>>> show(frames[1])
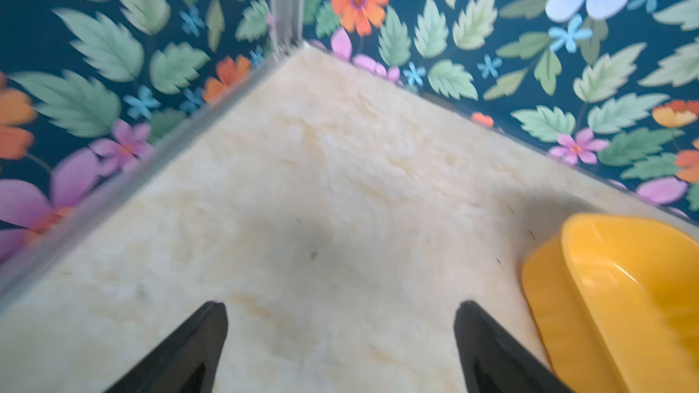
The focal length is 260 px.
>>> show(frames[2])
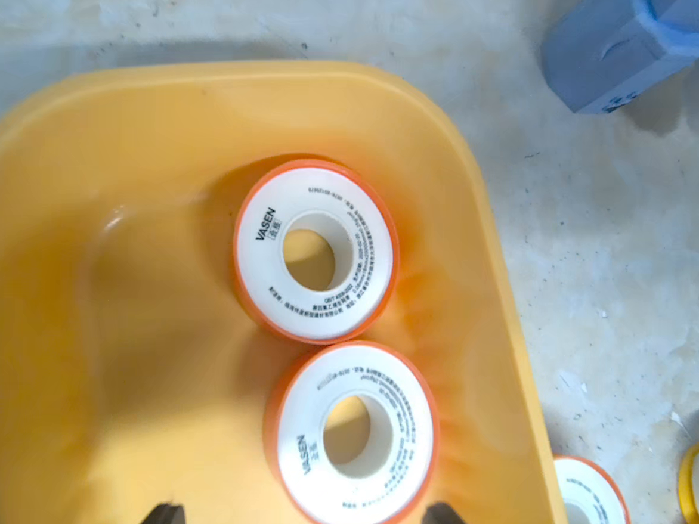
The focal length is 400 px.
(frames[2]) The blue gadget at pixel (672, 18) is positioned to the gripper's right.
